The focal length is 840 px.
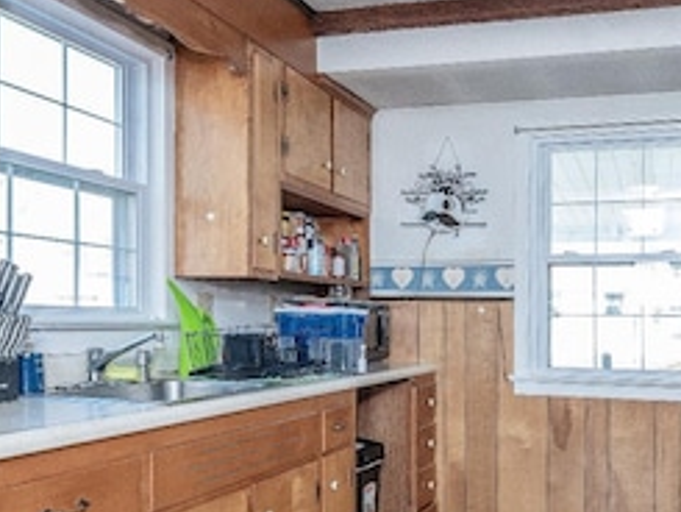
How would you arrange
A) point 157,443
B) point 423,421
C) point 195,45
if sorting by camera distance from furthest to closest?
point 423,421 → point 195,45 → point 157,443

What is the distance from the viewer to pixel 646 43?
135 inches

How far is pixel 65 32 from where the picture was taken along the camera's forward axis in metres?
3.13

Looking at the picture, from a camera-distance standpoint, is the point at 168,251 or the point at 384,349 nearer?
the point at 168,251

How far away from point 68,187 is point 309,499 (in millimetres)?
1372

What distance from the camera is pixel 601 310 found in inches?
161

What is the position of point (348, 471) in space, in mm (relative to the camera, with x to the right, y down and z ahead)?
(39, 830, 3162)

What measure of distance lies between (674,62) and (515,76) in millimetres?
701

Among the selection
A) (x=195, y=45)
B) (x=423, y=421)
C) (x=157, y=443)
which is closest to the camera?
(x=157, y=443)

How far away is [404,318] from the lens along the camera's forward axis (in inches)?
173

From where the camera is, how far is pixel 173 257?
3.50 metres

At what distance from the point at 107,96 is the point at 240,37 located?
54 cm

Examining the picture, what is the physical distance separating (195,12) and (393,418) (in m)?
1.90

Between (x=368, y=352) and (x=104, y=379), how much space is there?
137 centimetres

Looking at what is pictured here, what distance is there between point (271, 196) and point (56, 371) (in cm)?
111

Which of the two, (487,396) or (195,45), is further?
(487,396)

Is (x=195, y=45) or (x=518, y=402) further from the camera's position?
(x=518, y=402)

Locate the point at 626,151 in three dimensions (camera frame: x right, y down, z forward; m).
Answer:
(1.42, -0.51, 4.10)

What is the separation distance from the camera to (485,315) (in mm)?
4225

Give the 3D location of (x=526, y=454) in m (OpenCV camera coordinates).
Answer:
(0.94, 1.00, 4.04)

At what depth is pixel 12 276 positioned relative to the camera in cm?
241

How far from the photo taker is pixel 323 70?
4.01 meters

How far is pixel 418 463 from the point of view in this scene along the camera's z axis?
3924 mm
